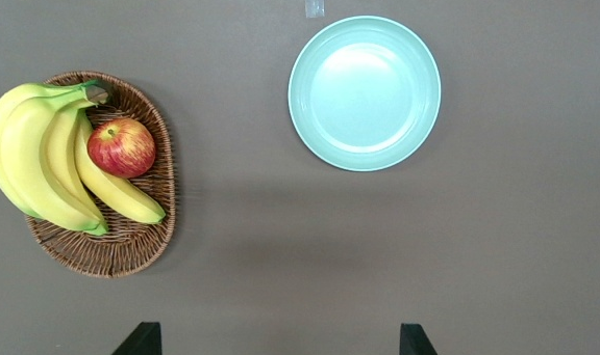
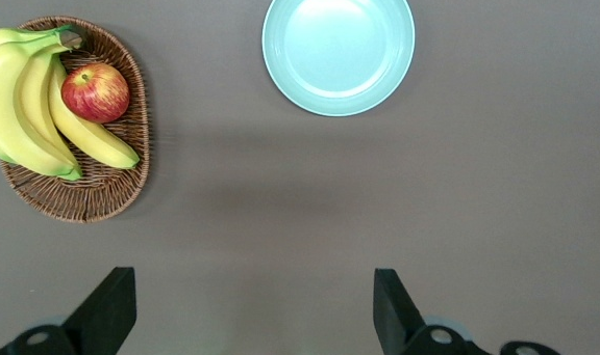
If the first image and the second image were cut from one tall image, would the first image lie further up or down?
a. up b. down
a. up

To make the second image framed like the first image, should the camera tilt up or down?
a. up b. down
a. up

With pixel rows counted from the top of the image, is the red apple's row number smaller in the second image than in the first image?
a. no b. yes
b. yes

